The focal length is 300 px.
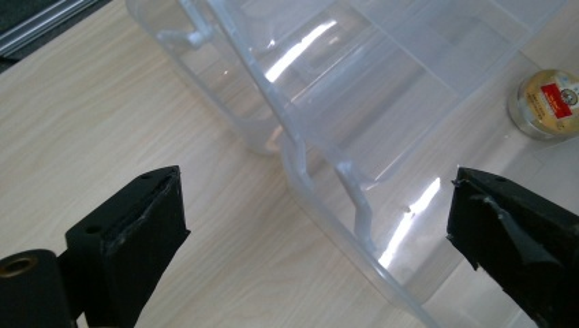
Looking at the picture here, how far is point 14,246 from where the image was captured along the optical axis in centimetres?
26.5

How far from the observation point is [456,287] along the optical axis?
0.270 metres

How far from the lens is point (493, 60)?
0.337 meters

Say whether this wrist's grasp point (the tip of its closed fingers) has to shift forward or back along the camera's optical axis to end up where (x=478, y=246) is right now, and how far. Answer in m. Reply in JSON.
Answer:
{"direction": "back", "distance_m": 0.032}

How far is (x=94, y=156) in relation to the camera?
0.949 ft

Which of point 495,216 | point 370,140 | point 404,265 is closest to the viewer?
point 495,216

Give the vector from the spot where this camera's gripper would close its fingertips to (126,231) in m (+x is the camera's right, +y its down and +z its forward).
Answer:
(-0.046, 0.008, -0.048)

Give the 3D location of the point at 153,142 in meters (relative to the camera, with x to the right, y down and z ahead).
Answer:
(-0.136, -0.021, 0.295)

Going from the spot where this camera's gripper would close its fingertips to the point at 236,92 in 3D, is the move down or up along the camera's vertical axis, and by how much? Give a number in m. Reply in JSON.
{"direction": "up", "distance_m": 0.083}

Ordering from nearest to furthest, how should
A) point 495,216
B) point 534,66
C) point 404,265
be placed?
point 495,216 < point 404,265 < point 534,66

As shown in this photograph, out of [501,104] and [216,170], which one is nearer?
[216,170]

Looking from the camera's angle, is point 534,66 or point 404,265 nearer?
point 404,265

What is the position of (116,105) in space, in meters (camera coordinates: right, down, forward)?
(-0.178, -0.060, 0.304)

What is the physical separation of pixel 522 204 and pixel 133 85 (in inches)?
13.36

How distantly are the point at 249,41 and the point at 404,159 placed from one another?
0.211 meters

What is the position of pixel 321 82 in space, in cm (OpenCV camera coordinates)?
(3.4, -8.8, 32.0)

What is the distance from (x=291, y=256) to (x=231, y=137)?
130 mm

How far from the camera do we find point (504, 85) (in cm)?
32.9

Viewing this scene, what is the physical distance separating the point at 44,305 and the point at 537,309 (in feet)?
0.319

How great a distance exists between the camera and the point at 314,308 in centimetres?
26.2

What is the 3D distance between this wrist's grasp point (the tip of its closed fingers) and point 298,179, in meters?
0.178

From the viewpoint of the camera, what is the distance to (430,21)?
34.8cm

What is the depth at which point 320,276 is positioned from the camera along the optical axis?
0.881 ft

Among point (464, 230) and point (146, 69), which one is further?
point (146, 69)

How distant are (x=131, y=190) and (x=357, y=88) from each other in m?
0.282

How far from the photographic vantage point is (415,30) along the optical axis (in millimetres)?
344

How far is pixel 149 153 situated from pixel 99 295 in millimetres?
254
